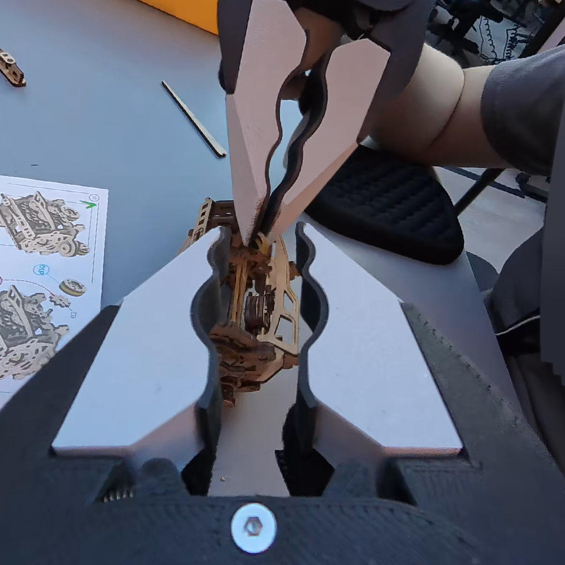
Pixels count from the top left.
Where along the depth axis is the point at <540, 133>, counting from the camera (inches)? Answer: Somewhere near 13.4 in.
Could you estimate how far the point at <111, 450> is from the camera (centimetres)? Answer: It's about 6.4 cm away.
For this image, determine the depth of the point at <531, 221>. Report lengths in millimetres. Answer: 2210 mm.
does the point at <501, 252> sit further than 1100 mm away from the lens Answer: yes
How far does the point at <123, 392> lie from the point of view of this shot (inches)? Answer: The camera is 2.9 in from the point at <123, 392>.
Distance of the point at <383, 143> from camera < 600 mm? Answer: yes
